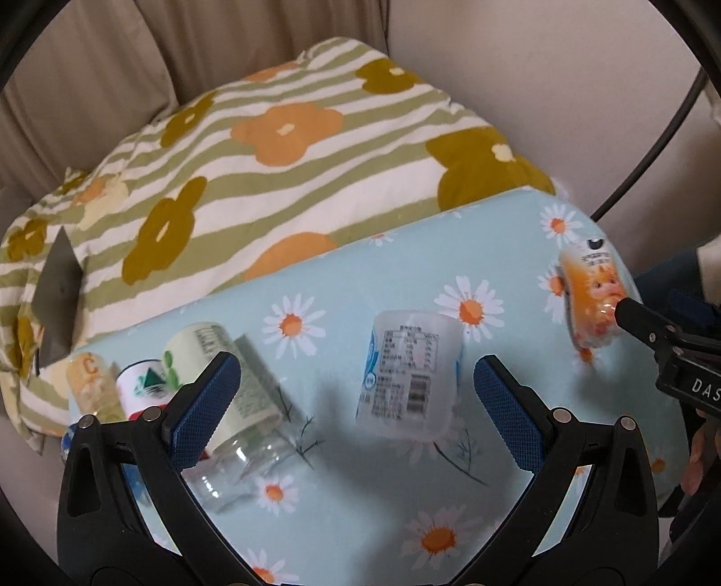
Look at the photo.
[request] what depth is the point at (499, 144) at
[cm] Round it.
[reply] Approx. 40 cm.
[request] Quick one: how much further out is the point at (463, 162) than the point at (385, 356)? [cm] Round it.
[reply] Approx. 24 cm.
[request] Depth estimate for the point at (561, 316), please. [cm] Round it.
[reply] Approx. 20 cm.
